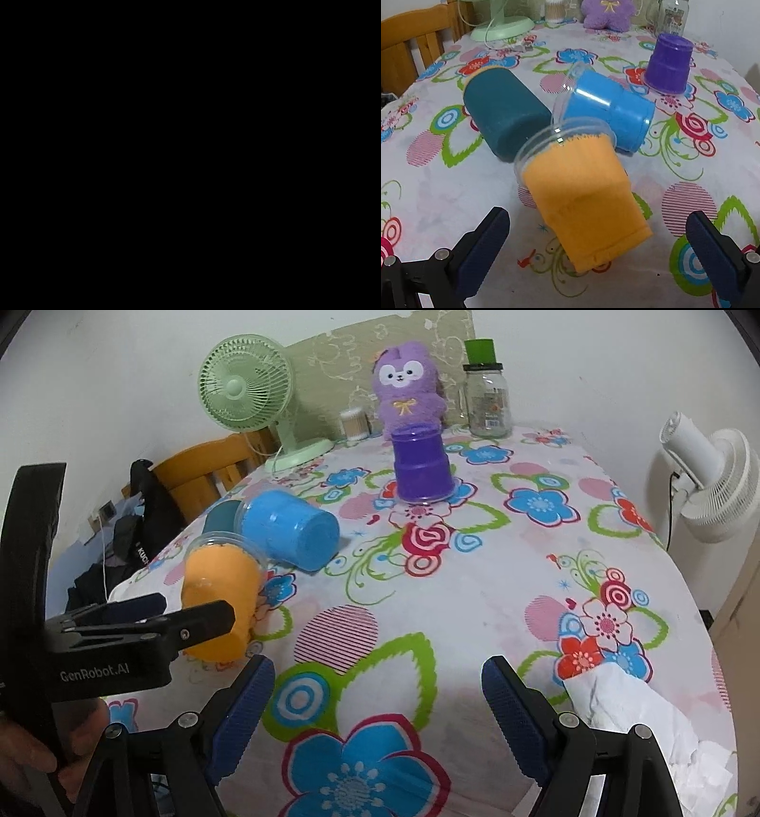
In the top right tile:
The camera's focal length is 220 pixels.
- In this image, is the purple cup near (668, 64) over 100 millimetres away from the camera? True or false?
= true
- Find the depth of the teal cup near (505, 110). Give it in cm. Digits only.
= 18
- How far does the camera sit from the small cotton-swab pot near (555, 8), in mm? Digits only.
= 481
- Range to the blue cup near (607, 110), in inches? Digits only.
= 7
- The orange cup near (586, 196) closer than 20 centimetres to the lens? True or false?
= true
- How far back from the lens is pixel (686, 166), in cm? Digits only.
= 20
